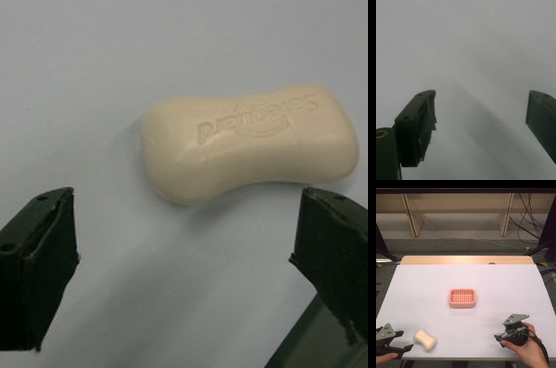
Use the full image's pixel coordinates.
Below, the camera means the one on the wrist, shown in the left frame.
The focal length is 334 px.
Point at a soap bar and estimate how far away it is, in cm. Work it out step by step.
Pixel: (249, 141)
Edge pixels: (143, 158), (350, 124)
Size in pixels = √((350 - 143)² + (158 - 124)²) = 210 px
Actual size ≈ 9.5 cm
Depth = focal length × actual size / size in pixels = 334 × 9.5 / 210 = 15.1 cm
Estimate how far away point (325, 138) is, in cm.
14.5
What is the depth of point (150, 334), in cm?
12.6
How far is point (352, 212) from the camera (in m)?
0.080
